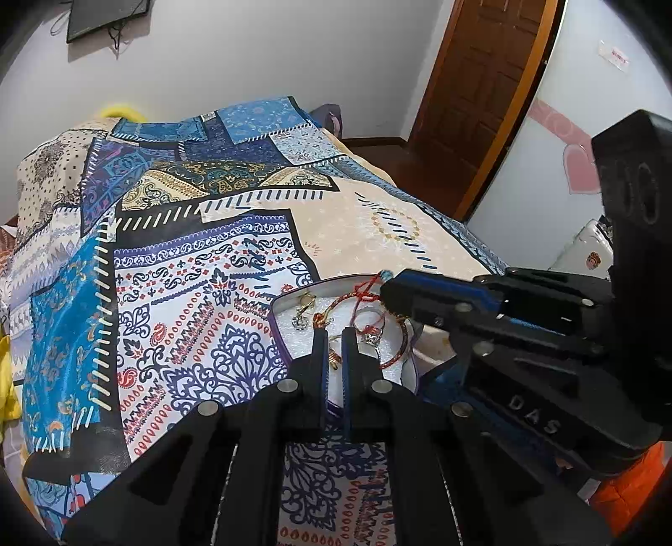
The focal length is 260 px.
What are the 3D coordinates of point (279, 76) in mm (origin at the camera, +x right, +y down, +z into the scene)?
(-302, -1031, 1063)

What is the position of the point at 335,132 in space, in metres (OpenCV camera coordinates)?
(-0.006, -0.749, 1.258)

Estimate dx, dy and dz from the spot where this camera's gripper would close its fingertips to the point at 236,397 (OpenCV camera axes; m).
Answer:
(-0.059, 0.041, 0.001)

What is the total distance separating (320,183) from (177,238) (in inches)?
6.64

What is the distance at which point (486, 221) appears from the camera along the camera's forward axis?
1.068 meters

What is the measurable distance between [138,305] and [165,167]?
154 mm

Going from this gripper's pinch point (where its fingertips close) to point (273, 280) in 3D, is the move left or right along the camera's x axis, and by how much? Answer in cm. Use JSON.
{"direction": "left", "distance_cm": 4.9}

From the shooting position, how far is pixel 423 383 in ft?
0.499

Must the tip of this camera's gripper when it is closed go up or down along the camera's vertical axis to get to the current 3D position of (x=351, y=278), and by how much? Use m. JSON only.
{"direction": "up", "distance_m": 0.029}

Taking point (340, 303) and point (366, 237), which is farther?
point (366, 237)

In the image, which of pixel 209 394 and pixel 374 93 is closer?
pixel 209 394

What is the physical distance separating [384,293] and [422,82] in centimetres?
213.6

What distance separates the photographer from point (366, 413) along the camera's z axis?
70mm

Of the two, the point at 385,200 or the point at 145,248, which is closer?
the point at 145,248

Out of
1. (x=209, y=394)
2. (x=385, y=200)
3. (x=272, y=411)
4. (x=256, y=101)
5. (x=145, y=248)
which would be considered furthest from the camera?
(x=256, y=101)

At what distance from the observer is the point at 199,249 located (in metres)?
0.186

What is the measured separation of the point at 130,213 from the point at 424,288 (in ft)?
0.783

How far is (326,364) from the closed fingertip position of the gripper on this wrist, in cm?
3.6

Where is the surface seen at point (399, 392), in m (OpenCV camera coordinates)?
(0.020, 0.039, 0.074)

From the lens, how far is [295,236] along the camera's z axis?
9.16 inches

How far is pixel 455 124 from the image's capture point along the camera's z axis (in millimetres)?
1503

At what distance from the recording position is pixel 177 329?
0.481 feet

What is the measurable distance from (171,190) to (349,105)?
163.9cm

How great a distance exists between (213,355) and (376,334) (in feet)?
0.346

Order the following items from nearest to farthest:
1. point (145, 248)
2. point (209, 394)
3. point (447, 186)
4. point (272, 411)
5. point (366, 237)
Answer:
point (272, 411), point (209, 394), point (145, 248), point (366, 237), point (447, 186)

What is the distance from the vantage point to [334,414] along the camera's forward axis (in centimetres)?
12.6

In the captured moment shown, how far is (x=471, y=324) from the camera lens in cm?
8.6
